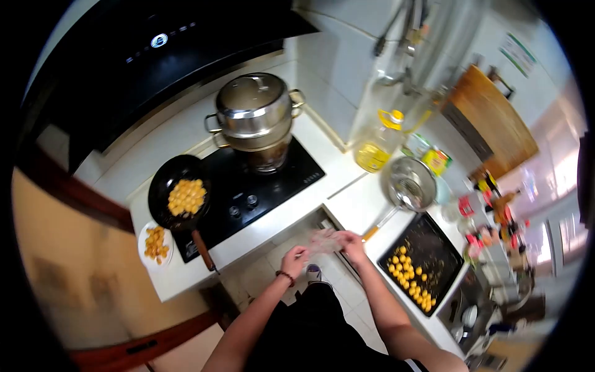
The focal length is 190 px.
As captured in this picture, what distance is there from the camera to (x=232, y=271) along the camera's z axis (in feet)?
4.135

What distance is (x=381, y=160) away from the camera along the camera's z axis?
792 millimetres

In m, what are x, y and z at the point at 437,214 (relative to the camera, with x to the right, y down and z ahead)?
(0.679, 0.164, 0.773)

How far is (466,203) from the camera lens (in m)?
0.635

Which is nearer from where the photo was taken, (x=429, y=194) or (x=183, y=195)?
(x=183, y=195)

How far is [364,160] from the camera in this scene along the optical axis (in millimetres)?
891

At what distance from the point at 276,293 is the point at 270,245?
921 millimetres

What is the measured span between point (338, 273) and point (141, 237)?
141.0 centimetres

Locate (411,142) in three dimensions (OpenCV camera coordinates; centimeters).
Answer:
(57.8, -20.9, 88.0)

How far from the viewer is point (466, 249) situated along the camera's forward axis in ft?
2.262

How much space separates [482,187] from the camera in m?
0.651

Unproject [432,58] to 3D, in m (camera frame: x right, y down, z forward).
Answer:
(0.493, -0.464, 0.479)

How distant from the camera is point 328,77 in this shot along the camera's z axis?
0.698 metres

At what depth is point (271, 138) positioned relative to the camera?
0.650 meters

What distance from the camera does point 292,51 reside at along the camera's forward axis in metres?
0.767

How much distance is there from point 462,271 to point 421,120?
2.679ft

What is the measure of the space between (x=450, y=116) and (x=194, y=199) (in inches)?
43.69

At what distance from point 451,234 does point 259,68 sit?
49.42 inches

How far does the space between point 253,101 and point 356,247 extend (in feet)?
1.827
